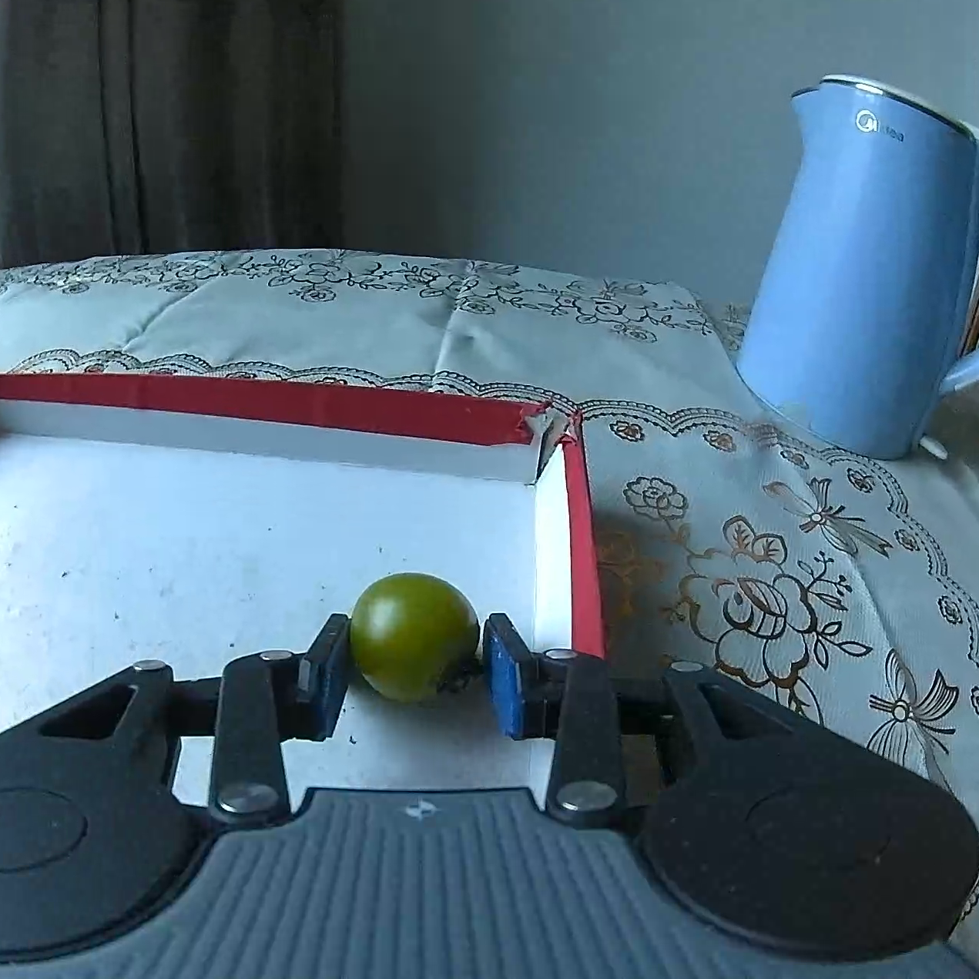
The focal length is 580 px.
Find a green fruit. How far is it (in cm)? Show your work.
Position in the image: (413, 625)
Edges: (363, 674), (457, 591)
Apparent span = √((457 − 363)² + (674 − 591)²) = 125 px
Actual span ≈ 2.9 cm
Distance from the camera = focal length × actual span / apparent span = 580 × 2.9 / 125 = 13.5 cm
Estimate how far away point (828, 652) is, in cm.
16.8
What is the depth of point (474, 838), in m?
0.051
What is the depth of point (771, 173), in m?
0.691
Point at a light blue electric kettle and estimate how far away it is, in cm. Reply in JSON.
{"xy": [857, 320], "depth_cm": 25.2}
